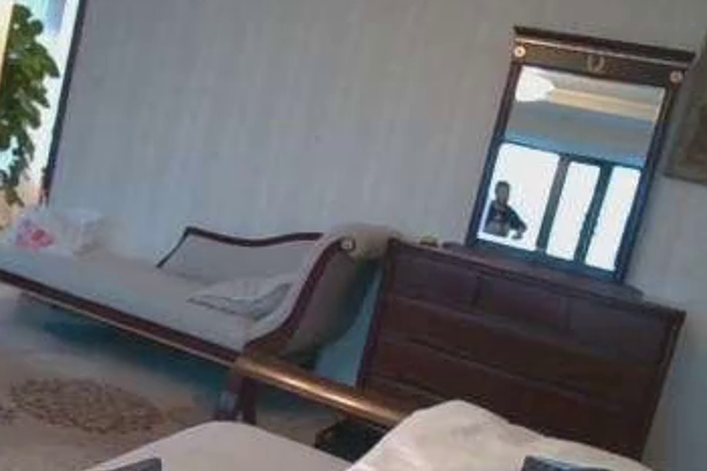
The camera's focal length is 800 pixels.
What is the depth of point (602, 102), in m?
4.495
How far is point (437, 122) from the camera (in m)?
4.822
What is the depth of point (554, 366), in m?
4.078
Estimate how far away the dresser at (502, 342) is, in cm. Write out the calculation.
Actual size ≈ 149.0 cm
Endpoints: (375, 313), (662, 379)
Size in the image = √((662 − 375)² + (379 − 313)²) = 294 px
Distance = focal length × actual size ÷ size in the image = 800 × 149.0 ÷ 294 = 405.4 cm
